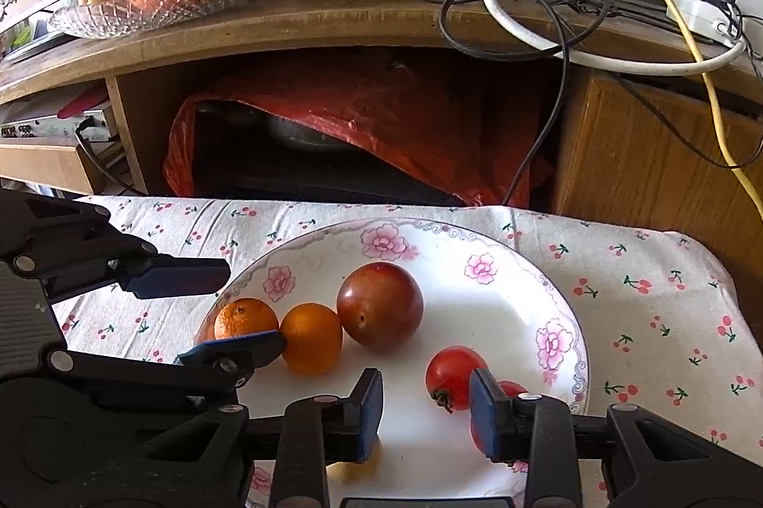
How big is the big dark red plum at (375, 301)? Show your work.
Physical size ≈ 4.1 cm
Endpoints: (349, 275), (411, 337)
Apparent size = √((411 - 349)² + (337 - 275)²) = 88 px
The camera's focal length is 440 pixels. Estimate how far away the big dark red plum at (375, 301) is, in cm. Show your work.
Depth = focal length · physical size / apparent size = 440 · 4.1 / 88 = 20.5 cm
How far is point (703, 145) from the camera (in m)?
0.230
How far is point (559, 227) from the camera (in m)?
0.272
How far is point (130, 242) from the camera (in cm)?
13.8
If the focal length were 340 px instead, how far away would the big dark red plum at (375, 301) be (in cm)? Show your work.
Depth = focal length · physical size / apparent size = 340 · 4.1 / 88 = 15.8 cm
